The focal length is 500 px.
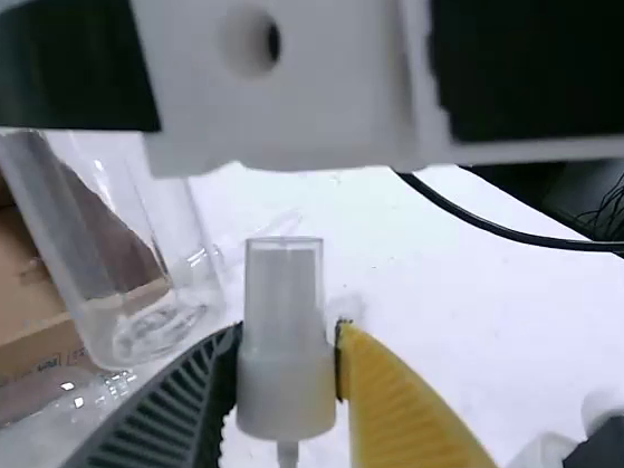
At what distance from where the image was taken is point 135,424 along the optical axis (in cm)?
8.6

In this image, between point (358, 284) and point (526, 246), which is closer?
point (358, 284)

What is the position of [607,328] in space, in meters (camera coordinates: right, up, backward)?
(0.233, -0.075, -0.404)

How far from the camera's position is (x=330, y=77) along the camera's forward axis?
0.200ft

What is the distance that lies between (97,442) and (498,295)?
0.370 meters

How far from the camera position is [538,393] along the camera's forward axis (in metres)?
0.326

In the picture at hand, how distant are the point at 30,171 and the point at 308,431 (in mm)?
89

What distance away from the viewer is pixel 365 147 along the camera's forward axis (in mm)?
63

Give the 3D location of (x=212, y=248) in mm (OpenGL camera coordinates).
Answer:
(-72, -11, -363)

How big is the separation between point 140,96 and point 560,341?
1.255ft

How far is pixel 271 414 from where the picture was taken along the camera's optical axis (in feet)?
0.354

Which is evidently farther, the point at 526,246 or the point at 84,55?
the point at 526,246

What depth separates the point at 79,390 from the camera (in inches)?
9.64

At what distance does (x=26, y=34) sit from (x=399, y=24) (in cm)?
5.5

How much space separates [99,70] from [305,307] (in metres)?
0.065

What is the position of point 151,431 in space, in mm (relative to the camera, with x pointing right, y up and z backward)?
(-27, -33, -85)

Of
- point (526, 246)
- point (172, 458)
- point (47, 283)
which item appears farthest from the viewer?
point (526, 246)

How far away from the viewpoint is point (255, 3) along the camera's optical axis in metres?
0.061

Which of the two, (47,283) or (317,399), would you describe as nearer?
(317,399)

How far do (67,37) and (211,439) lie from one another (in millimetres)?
71

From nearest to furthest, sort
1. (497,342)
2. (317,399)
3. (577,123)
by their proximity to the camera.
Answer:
1. (577,123)
2. (317,399)
3. (497,342)

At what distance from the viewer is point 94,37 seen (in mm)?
69

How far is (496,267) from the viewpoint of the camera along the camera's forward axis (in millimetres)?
437
